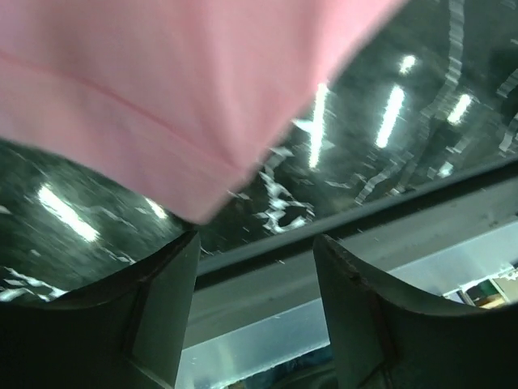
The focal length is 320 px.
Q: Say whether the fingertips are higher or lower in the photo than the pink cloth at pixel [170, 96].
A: In the photo, the fingertips appear lower than the pink cloth at pixel [170, 96].
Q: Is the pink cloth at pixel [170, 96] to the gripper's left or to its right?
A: Left, as far as I can tell.
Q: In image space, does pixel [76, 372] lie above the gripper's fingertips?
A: No.
